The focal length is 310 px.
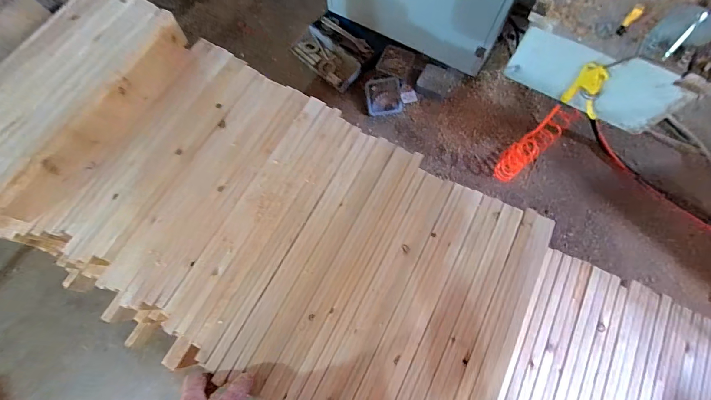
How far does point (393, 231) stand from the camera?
0.550 m

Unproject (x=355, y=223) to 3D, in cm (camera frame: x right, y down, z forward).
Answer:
(0.0, 4.3, 55.5)

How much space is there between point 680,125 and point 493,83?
807mm

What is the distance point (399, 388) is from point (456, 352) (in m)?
0.105

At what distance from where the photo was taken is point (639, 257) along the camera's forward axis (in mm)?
1194

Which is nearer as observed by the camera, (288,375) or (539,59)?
(288,375)

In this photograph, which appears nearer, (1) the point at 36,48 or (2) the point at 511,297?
(2) the point at 511,297

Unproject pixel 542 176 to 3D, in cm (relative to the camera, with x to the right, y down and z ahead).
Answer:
(80.3, -10.0, 131.3)

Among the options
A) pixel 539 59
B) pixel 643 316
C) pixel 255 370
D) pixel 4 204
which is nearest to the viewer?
pixel 255 370

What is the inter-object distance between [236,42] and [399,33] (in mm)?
863

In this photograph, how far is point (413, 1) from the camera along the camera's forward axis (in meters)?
1.320

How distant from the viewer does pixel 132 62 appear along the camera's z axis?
607 millimetres

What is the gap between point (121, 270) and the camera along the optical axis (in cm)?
52.1

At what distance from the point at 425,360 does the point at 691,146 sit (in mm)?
1661

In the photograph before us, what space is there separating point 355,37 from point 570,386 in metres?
1.522

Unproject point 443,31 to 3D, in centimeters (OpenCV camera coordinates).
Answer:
(38.3, -73.7, 133.3)

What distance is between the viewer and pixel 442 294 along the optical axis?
0.515 m

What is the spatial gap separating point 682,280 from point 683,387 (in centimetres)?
92.2

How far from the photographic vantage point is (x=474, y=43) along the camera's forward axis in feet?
4.120

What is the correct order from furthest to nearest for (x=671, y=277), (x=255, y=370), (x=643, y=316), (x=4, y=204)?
1. (x=671, y=277)
2. (x=643, y=316)
3. (x=4, y=204)
4. (x=255, y=370)

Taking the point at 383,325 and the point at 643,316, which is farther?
the point at 643,316

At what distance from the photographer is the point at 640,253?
3.916 feet

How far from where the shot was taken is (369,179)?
0.585 metres
